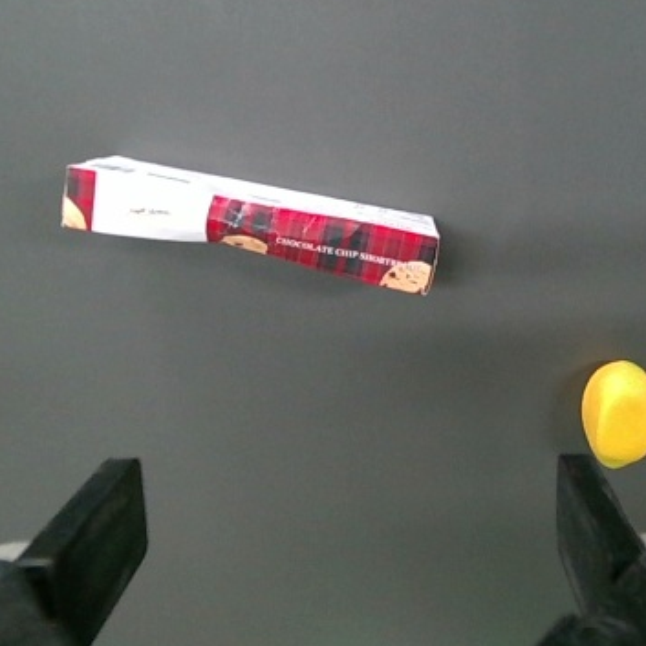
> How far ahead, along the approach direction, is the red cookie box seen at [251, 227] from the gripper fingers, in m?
0.280
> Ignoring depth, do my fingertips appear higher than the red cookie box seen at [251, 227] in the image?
no
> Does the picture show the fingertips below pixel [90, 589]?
no
